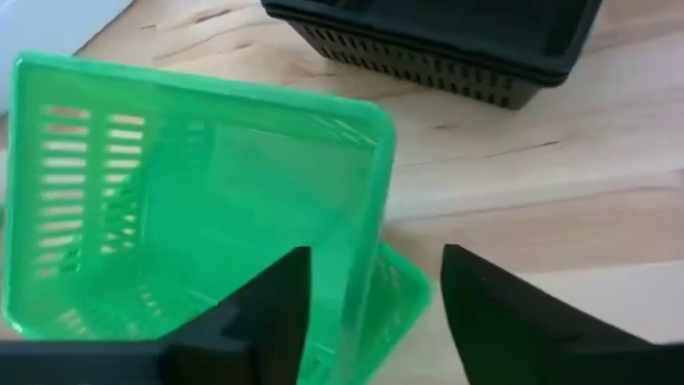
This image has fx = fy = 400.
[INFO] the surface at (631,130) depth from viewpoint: 21 cm.
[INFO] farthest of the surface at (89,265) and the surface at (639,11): The surface at (639,11).
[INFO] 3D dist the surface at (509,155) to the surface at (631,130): 6 cm.
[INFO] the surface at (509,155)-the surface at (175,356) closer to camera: The surface at (175,356).
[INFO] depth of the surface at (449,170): 23 cm.
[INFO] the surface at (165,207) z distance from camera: 22 cm.
